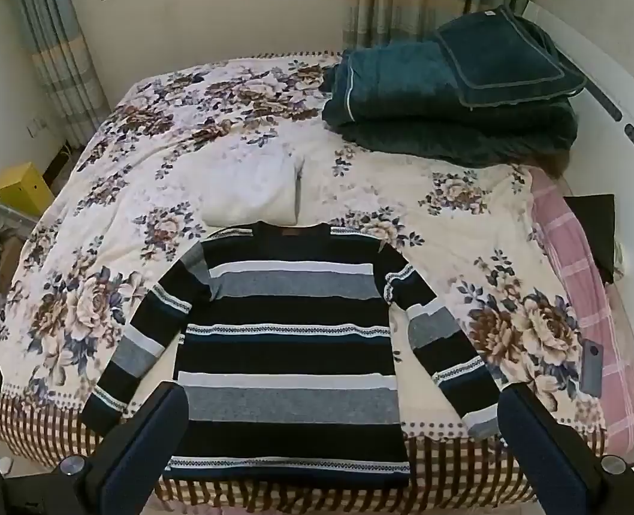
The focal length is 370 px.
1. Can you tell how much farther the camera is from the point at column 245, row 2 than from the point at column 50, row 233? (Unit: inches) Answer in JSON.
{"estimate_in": 19.3}
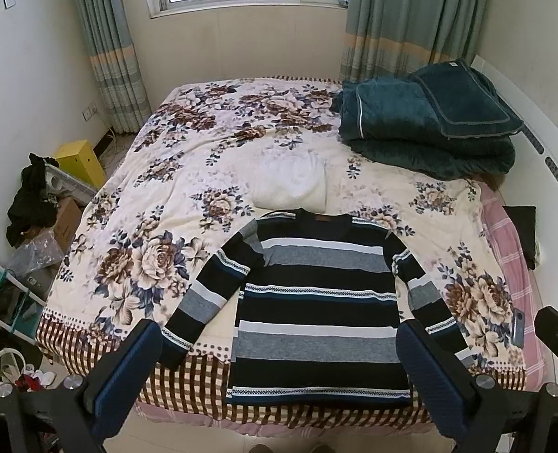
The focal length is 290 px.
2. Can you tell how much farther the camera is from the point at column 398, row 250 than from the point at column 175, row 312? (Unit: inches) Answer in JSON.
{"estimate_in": 5.1}
